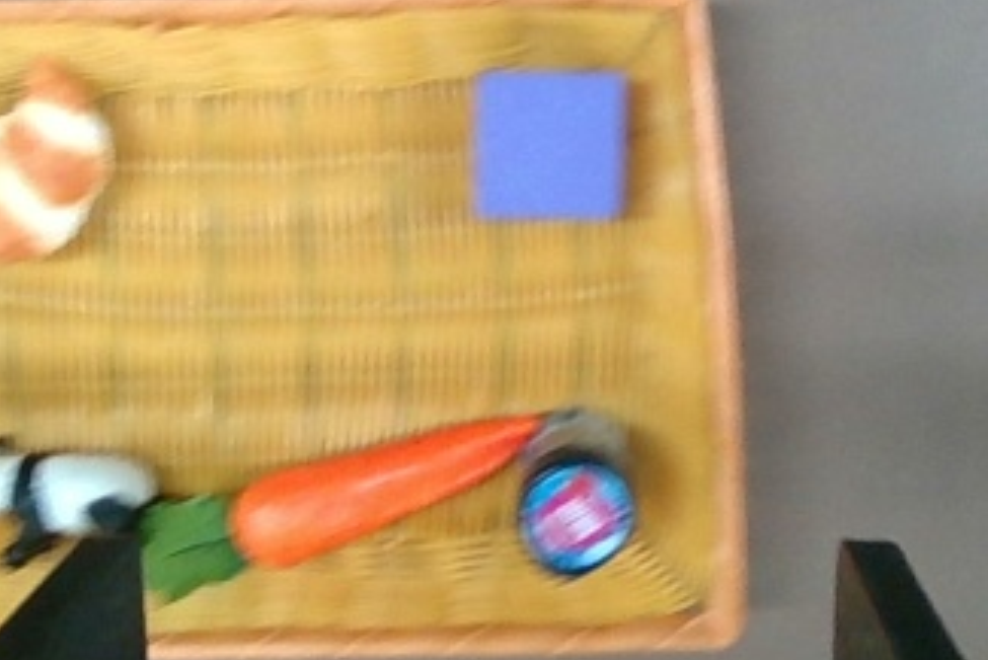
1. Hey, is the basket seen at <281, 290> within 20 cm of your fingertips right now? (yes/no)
No
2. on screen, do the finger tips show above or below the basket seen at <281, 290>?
Below
